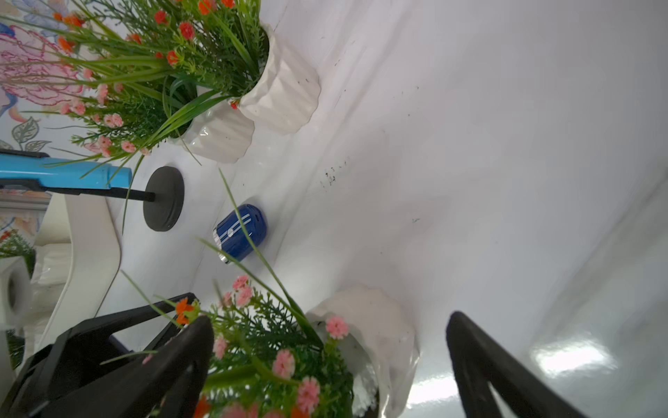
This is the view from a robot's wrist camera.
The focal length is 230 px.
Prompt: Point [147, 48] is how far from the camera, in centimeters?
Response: Around 17.3 centimeters.

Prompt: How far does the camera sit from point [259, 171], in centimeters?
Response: Around 31.9 centimeters.

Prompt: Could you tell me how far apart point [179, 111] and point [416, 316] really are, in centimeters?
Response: Around 27.3 centimeters.

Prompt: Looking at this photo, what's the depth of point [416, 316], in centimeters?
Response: Around 20.4 centimeters.

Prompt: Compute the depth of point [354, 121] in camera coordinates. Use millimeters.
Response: Around 256 millimeters.

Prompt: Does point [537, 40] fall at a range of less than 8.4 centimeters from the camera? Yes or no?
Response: No.

